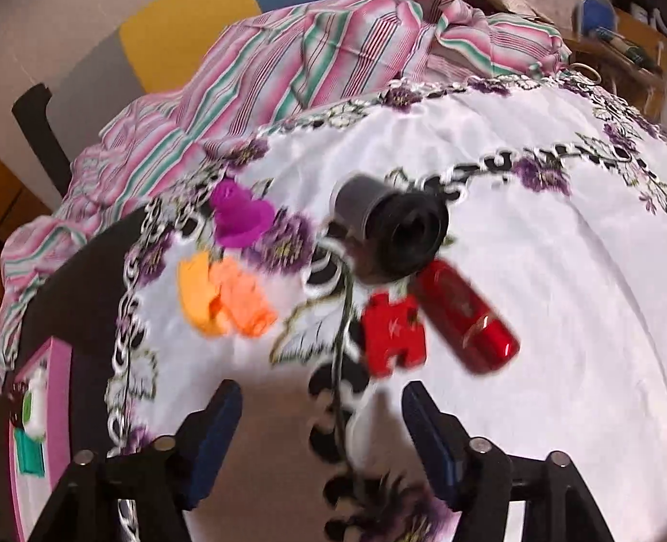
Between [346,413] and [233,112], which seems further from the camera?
[233,112]

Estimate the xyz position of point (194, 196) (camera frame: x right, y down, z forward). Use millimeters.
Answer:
(-150, -86, 293)

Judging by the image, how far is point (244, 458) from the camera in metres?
0.139

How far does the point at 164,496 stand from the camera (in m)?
0.045

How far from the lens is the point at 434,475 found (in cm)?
6.8

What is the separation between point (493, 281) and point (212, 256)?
0.213 meters

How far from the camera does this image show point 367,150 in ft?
0.869

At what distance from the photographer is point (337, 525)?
108 millimetres

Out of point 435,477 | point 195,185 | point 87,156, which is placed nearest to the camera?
point 435,477

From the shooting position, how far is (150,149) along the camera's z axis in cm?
46.1

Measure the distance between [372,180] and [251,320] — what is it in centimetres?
11.5

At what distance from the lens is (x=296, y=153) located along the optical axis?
0.947 ft

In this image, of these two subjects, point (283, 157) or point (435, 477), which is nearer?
point (435, 477)

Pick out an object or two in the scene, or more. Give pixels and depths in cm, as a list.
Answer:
- orange toy (226, 297): 17.9 cm
- red tube (467, 317): 13.9 cm
- black-and-grey cylinder (395, 230): 15.6 cm
- embroidered white cloth (564, 259): 16.2 cm
- purple toy (238, 215): 22.4 cm

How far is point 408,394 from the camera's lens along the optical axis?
10.1 centimetres

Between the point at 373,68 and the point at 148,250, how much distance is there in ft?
1.307

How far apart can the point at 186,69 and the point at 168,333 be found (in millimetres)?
765

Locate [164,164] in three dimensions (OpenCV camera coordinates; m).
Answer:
(-0.309, -0.209, 0.463)
